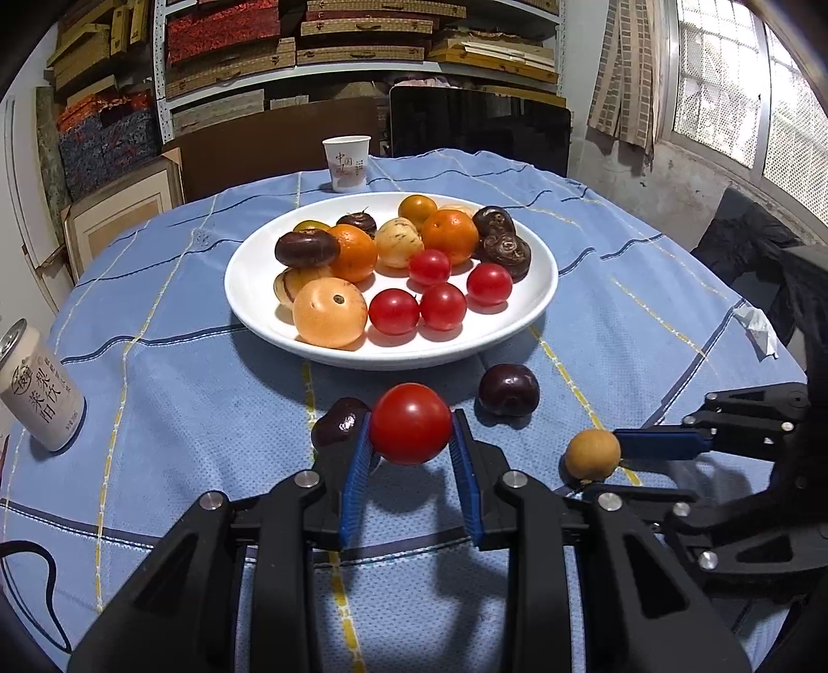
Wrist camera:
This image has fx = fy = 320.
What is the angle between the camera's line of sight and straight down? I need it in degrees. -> 46
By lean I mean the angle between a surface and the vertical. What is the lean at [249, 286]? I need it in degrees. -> 41
